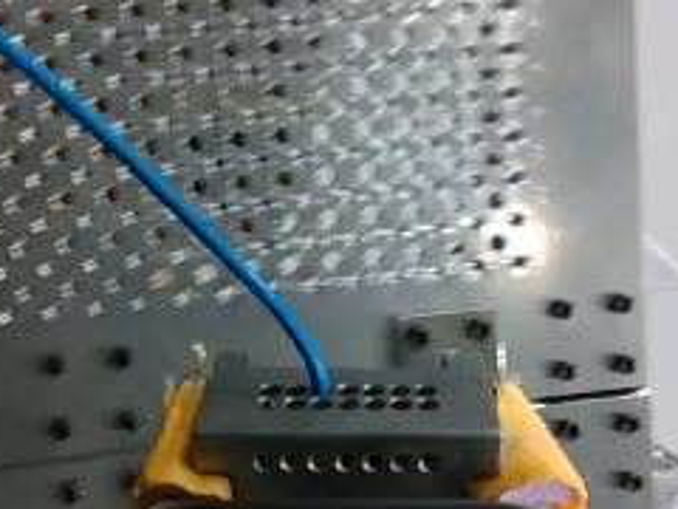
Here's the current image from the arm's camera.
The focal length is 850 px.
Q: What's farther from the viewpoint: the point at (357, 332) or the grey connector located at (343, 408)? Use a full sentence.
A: Comparing how far the point at (357, 332) and the grey connector located at (343, 408) are from the camera, the farther is the point at (357, 332).
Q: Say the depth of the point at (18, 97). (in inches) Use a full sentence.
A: The distance between the lens and the point at (18, 97) is 15.0 inches.
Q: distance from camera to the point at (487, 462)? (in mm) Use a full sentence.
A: Seen from the camera, the point at (487, 462) lies at a depth of 111 millimetres.
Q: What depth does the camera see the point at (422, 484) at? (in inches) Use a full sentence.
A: The range from the camera to the point at (422, 484) is 4.4 inches.
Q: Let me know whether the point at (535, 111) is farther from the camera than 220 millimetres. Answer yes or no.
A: Yes.
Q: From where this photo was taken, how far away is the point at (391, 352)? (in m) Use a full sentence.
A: The estimated depth of the point at (391, 352) from the camera is 0.408 metres.
